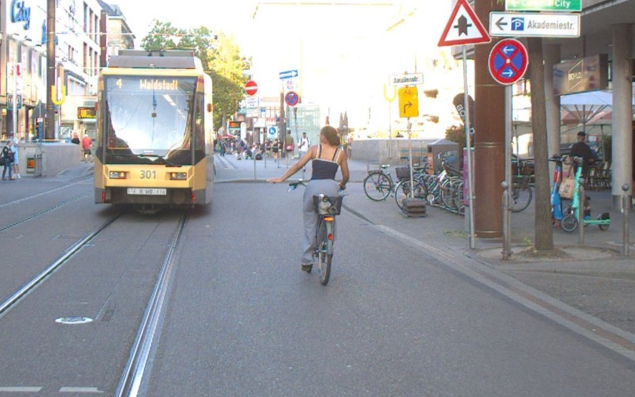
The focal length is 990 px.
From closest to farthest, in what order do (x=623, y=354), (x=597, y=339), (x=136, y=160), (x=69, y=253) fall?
(x=623, y=354)
(x=597, y=339)
(x=69, y=253)
(x=136, y=160)

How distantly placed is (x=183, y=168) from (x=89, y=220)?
221 cm

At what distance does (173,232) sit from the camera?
17.4m

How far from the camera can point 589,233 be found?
17.1 meters

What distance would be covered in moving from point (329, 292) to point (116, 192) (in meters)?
10.5

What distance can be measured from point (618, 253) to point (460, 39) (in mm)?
3736

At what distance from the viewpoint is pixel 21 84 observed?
68.6 meters

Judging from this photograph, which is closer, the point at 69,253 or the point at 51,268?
the point at 51,268

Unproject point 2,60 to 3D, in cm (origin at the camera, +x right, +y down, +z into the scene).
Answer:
(-2202, -912, 6782)

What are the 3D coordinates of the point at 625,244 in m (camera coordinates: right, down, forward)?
(4.56, 0.64, 15.11)

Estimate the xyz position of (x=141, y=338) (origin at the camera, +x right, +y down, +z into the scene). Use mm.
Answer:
(-1413, 1068, 7975)

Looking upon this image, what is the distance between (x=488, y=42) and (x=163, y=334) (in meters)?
8.13

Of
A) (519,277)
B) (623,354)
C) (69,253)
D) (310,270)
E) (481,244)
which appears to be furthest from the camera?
(481,244)

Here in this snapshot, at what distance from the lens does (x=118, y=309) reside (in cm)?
930

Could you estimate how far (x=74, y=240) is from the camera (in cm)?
1578

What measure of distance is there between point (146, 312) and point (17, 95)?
206 ft

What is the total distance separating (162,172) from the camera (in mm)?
19290

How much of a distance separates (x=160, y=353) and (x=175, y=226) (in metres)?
11.4

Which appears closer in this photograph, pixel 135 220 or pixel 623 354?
pixel 623 354

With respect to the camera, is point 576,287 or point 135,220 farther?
point 135,220

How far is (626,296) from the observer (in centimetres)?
1063

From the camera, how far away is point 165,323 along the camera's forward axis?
339 inches

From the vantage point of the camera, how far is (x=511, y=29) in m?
13.5
